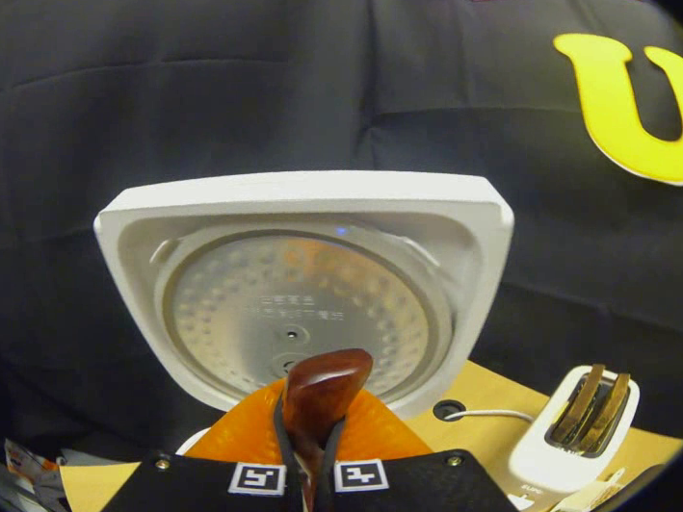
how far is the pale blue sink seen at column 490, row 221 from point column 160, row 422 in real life This photo doesn't show any pale blue sink.
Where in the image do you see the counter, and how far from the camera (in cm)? column 485, row 422, 38.3 cm
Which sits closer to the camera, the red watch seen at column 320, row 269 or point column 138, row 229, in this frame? The camera can't see the red watch from here.
